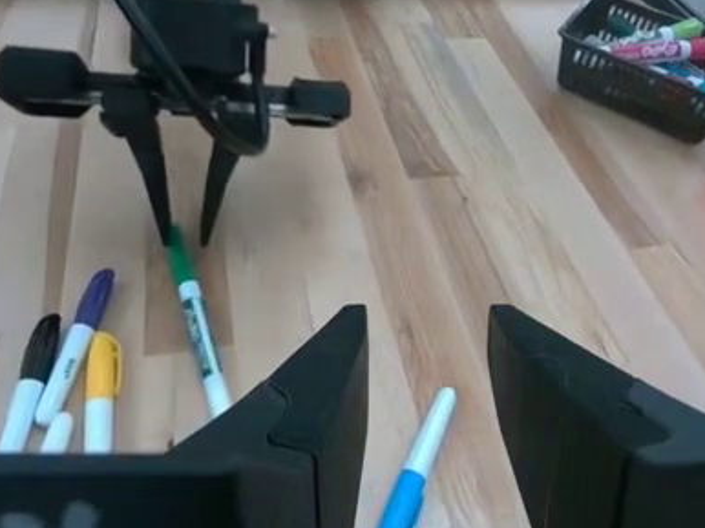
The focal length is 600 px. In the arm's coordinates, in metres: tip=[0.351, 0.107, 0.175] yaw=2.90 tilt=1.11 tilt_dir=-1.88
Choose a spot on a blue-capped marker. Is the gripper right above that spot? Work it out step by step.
Blue-capped marker: at (420, 450)
Spot straight below the gripper: below the picture
Gap right in the picture ≈ 0.038 m
Gap up in the picture ≈ 0.050 m
Picture right, in the arm's axes = (cos(yaw), sin(yaw)) = (cos(2.90), sin(2.90)) = (-0.971, 0.239)
Picture up, in the arm's axes = (-sin(yaw), cos(yaw)) = (-0.239, -0.971)
Move = gap right × picture right + gap up × picture up = 0.038 × (-0.971, 0.239) + 0.050 × (-0.239, -0.971) = (-0.049, -0.039) m
Target = tip + move = (0.351, 0.107) + (-0.049, -0.039) = (0.302, 0.068) m
Distance to move = √((-0.049)² + (-0.039)²) = 0.063 m
Lined up (within 0.02 m)? 0.063 ≥ 0.02, so no
